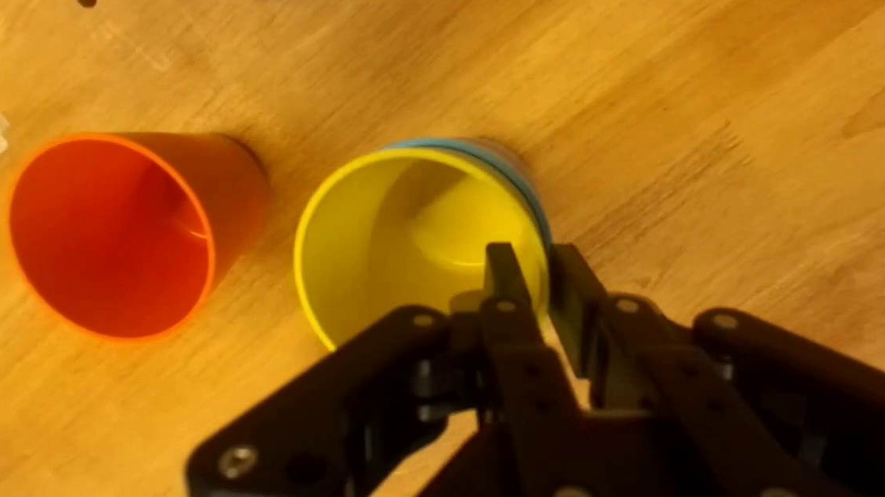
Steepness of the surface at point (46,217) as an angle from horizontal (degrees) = 81
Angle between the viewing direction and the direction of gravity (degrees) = 19
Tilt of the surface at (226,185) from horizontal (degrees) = 82
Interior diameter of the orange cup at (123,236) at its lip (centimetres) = 7
